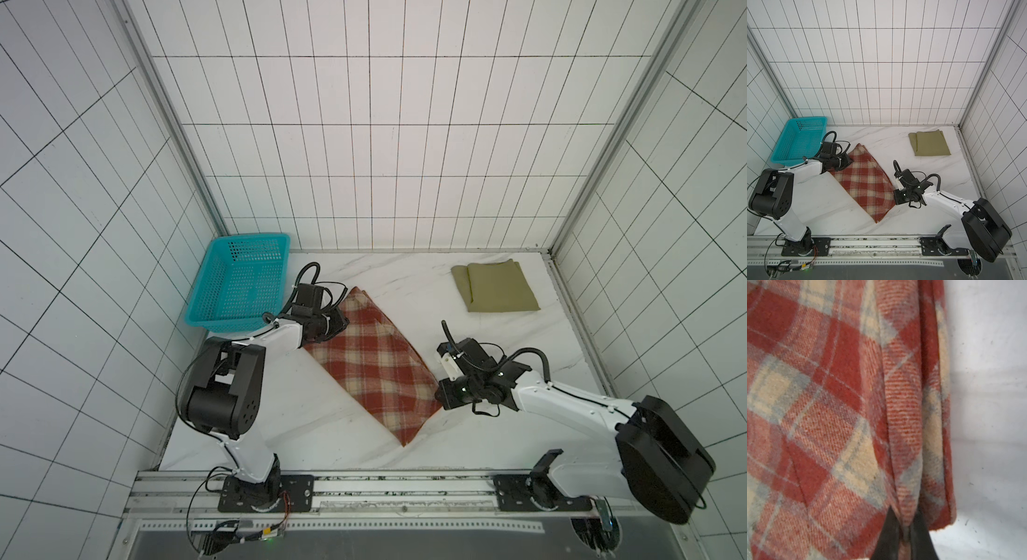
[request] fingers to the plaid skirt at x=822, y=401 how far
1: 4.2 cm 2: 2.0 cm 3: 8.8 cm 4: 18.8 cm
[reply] 3
